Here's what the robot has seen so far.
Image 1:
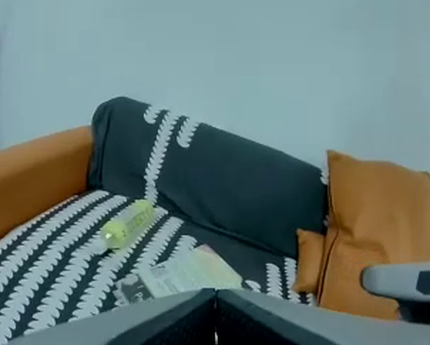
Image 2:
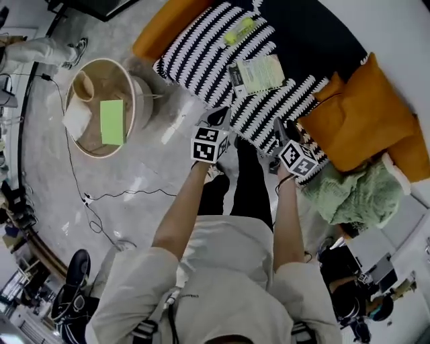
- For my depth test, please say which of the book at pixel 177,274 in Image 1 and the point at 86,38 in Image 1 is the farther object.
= point at 86,38 in Image 1
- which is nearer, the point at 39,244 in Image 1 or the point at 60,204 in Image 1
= point at 39,244 in Image 1
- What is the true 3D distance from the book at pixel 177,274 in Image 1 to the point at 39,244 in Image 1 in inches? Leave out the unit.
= 12.8
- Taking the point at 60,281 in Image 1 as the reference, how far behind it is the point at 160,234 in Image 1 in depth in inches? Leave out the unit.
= 9.0
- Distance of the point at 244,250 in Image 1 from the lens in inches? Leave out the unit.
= 25.0
